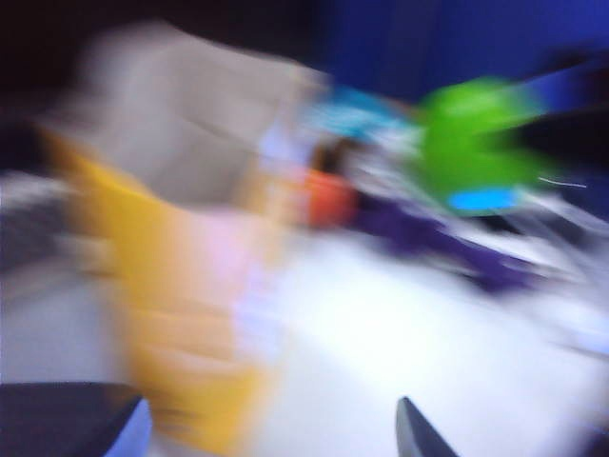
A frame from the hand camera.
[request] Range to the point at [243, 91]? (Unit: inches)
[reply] about 12.0 inches
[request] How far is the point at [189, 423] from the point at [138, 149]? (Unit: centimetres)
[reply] about 19.2 centimetres
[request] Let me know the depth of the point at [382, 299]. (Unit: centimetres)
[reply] about 52.3 centimetres
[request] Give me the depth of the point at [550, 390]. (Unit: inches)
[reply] about 18.1 inches
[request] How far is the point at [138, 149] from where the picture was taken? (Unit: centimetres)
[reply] about 25.8 centimetres
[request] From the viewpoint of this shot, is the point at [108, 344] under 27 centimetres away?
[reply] nope
